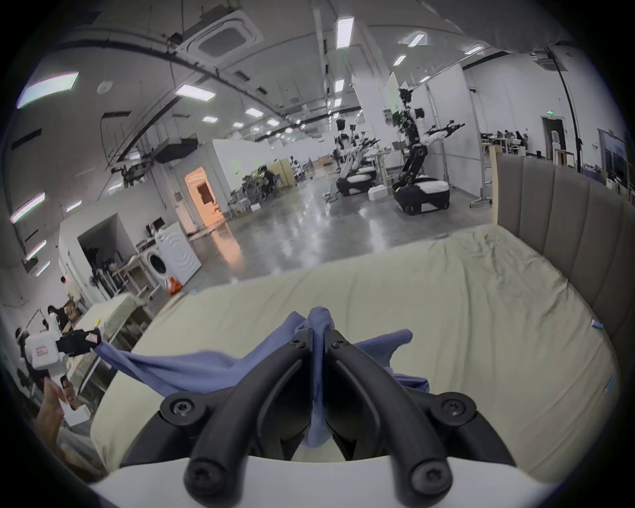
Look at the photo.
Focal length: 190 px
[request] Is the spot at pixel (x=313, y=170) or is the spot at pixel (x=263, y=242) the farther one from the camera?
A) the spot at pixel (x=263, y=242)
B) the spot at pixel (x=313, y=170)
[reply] B
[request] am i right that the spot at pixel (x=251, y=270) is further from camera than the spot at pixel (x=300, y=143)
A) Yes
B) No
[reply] B
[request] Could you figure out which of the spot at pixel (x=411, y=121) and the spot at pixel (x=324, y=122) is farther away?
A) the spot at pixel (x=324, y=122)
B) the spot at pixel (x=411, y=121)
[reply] A
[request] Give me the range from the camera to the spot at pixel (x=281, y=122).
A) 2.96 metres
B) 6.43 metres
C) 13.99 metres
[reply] B
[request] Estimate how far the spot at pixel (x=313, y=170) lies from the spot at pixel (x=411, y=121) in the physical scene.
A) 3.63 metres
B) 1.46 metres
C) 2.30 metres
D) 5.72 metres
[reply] D
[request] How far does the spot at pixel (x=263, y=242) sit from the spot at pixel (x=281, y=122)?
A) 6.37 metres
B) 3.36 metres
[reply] A
